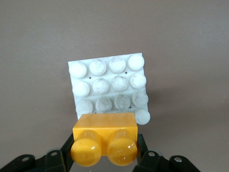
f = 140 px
distance camera to the yellow block at x=104, y=138	0.134 metres
range to the spot at x=51, y=101	0.240 metres
the spot at x=167, y=11 camera distance	0.248 metres
the spot at x=70, y=35 z-depth	0.232 metres
